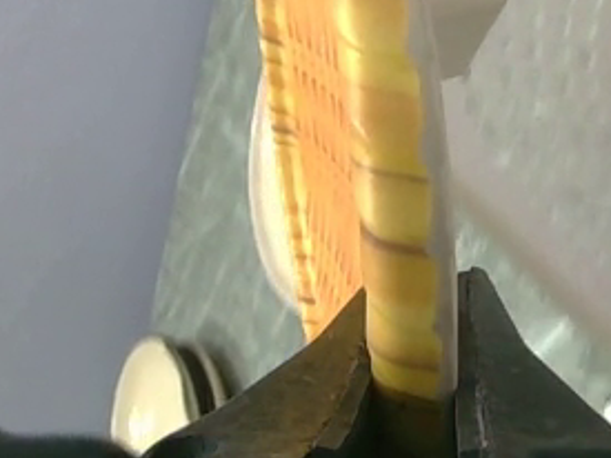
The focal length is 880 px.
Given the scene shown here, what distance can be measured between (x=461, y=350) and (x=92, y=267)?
721 millimetres

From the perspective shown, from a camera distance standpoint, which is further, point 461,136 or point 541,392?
point 461,136

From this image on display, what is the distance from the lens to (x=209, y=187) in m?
0.692

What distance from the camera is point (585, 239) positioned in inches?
9.33

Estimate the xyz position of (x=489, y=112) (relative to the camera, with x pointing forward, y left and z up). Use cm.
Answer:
(28.6, -6.2, 3.9)

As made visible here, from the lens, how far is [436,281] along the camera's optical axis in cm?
9.1

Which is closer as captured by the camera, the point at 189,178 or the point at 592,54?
the point at 592,54

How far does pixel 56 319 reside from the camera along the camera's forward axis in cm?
80.0

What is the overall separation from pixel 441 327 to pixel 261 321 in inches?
19.94

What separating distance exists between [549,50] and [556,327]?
0.112 meters

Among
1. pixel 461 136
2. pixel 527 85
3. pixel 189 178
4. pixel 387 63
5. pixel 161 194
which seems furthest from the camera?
pixel 161 194

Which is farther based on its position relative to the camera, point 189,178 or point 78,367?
point 78,367

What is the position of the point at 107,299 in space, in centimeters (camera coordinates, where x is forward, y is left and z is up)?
(81.1, 16.9, -6.0)

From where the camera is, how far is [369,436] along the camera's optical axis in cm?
7.9

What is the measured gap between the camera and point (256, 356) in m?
0.595

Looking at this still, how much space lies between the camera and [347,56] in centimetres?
8.4

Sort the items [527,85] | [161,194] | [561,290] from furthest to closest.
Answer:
[161,194] → [527,85] → [561,290]

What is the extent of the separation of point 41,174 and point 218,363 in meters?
0.227

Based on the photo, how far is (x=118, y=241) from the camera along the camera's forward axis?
2.609 ft

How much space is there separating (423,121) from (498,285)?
0.987 ft

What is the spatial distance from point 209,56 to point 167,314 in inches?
8.50

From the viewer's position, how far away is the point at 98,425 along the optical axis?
853mm

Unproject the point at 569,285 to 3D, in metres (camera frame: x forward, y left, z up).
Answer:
(0.218, -0.068, -0.015)
